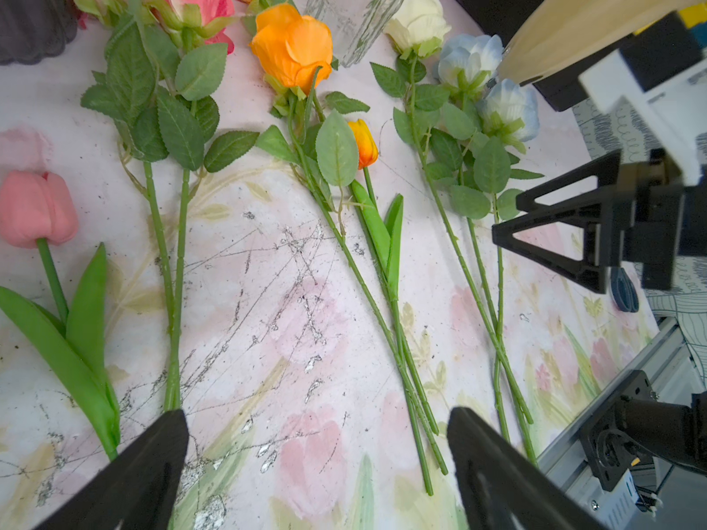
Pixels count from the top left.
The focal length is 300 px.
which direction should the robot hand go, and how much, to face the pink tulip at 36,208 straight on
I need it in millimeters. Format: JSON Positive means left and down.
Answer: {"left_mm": 160, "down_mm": -35}
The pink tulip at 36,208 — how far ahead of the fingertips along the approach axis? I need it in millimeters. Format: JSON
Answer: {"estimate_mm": 101}
